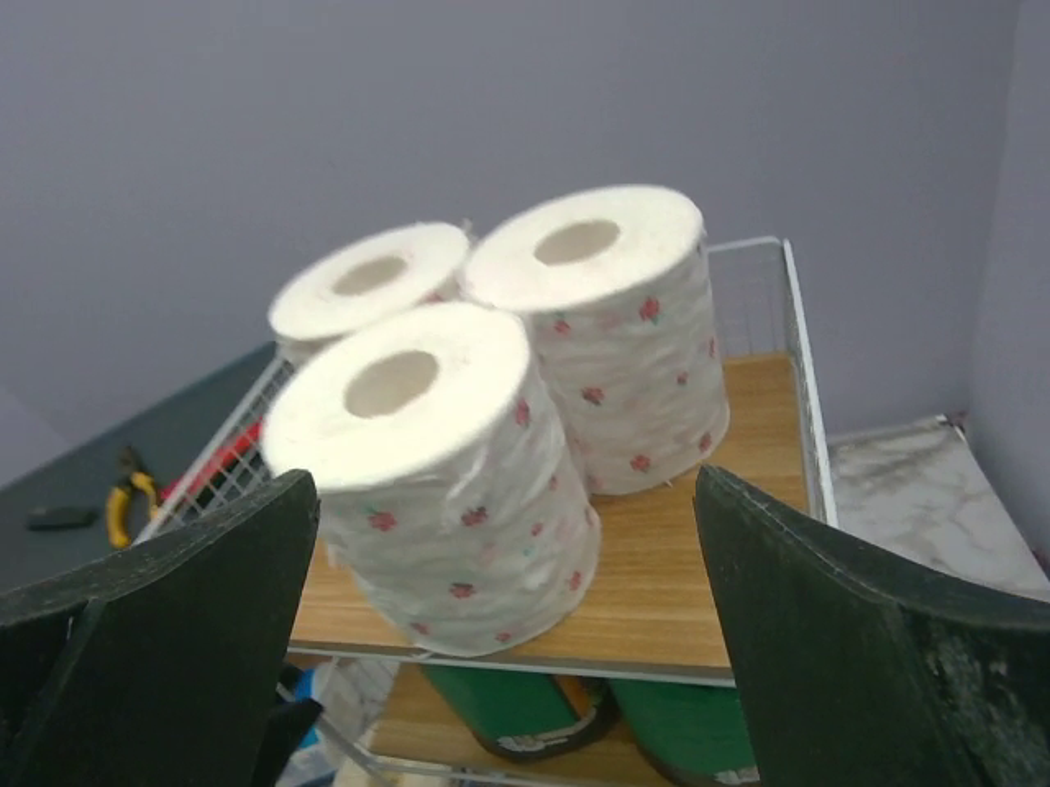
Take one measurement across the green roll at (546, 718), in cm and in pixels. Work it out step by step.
Real span ~ 9.8 cm
Edges: (455, 711), (613, 724)
Span in pixels = sqrt((613 - 455)**2 + (724 - 711)**2) = 159 px
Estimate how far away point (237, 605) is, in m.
0.11
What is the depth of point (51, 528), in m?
0.65
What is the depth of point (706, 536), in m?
0.14
